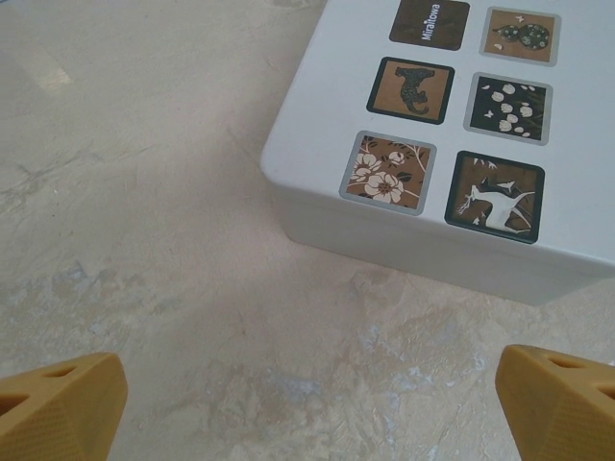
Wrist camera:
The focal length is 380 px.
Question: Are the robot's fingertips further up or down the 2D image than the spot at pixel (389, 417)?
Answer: up

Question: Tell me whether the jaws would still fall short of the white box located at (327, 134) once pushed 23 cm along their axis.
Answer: no

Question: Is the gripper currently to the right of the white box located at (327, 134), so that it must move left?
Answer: no

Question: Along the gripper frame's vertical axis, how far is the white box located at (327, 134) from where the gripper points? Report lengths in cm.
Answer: up by 3.1 cm

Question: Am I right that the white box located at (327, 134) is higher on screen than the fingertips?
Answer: yes

